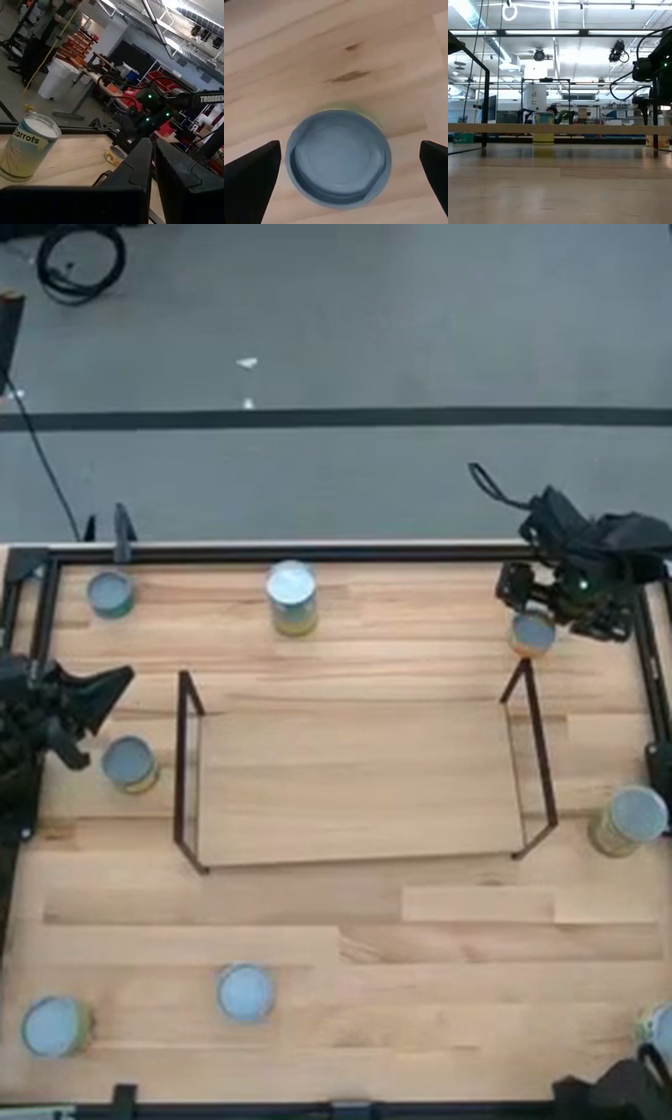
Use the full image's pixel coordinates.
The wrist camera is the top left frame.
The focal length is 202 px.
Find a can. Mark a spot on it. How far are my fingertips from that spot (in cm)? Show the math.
Where the fingertips would meet: at (155, 149), depth ≈ 11.0 cm
Can: at (28, 148), depth ≈ 32.2 cm
Forward = object depth − fingertip depth = 32.2 − 11.0 = 21.2 cm
Right of the fingertips ≈ -18.5 cm
Down from the fingertips ≈ 3.6 cm
Distance = √(forward² + right² + down²) = √(21.2² + (-18.5)² + 3.6²) = 28.4 cm
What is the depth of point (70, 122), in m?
3.121
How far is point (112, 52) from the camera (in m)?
5.244
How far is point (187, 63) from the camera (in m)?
4.966
